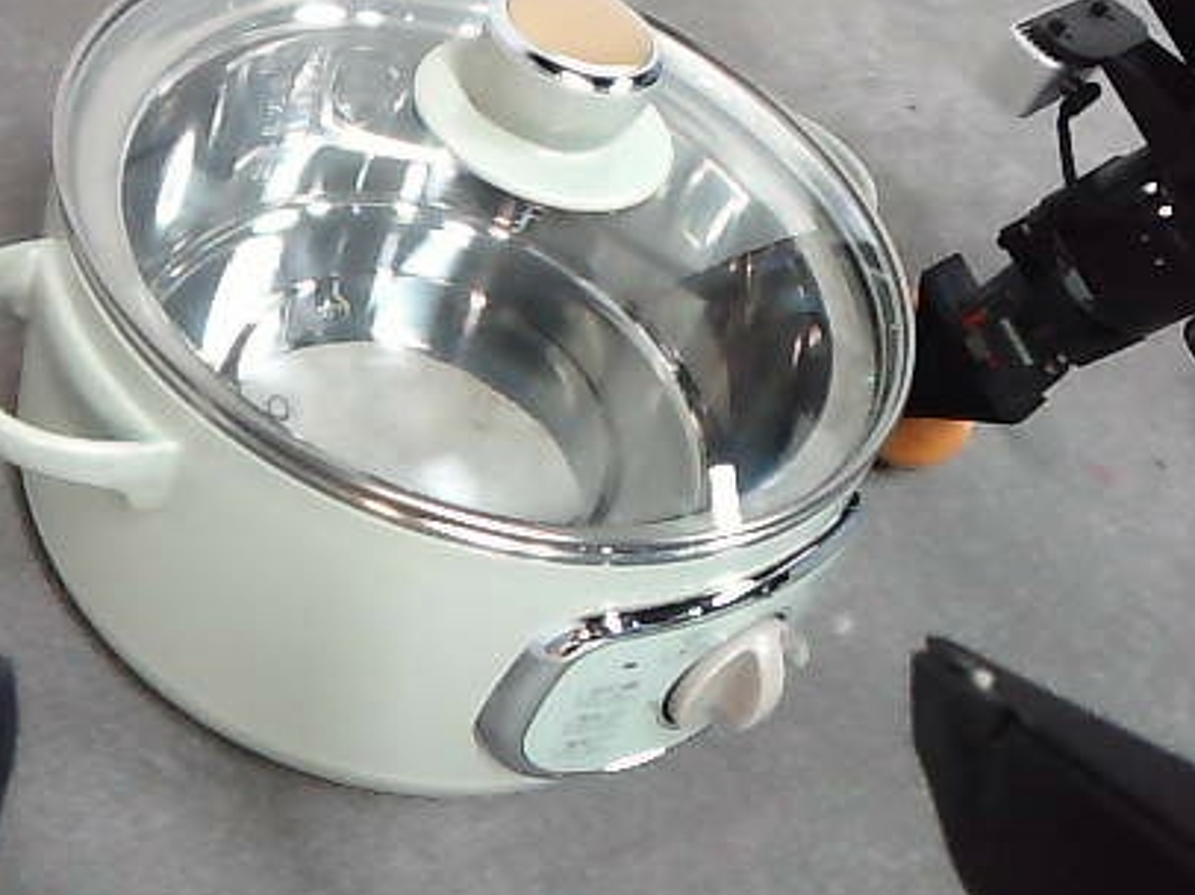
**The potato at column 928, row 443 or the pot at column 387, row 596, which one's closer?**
It's the pot.

